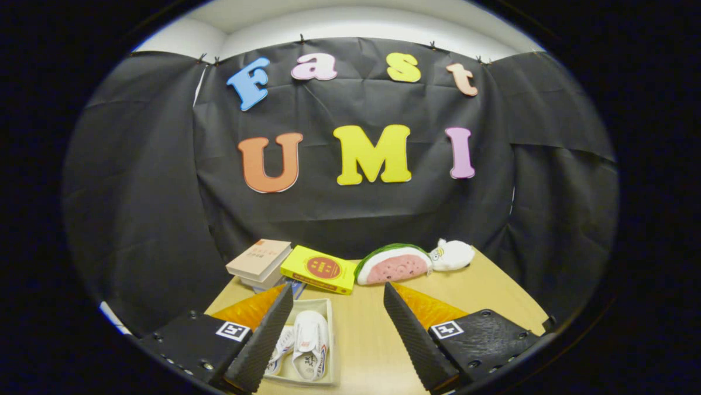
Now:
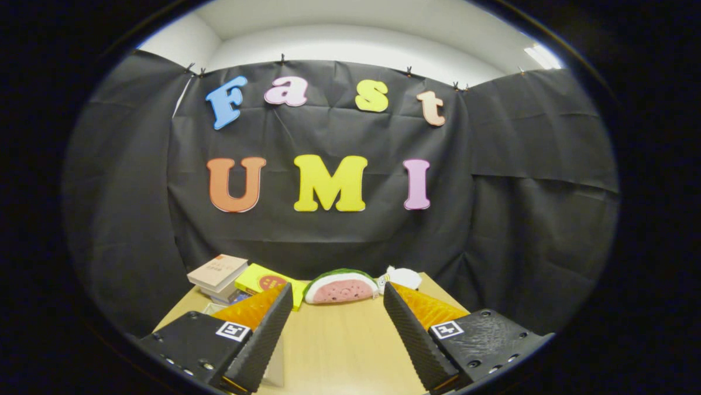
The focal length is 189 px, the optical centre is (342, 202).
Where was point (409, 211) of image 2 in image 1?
[455, 181]
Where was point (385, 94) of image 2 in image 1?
[415, 65]
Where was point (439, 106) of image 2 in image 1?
[469, 78]
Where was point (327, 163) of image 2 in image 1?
[369, 133]
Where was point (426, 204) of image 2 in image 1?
[471, 172]
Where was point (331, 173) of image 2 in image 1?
[374, 143]
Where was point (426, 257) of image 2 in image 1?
[473, 229]
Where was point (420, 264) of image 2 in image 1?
[468, 236]
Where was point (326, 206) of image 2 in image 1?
[371, 178]
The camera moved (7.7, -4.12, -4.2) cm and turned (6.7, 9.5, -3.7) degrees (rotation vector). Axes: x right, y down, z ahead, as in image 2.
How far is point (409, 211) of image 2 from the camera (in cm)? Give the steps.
Match in image 1: (455, 181)
Lens distortion: too large to triangulate
Estimated depth ≈ 97.4 cm
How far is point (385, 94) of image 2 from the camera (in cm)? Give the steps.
Match in image 1: (415, 65)
Lens distortion: too large to triangulate
Estimated depth ≈ 88.6 cm
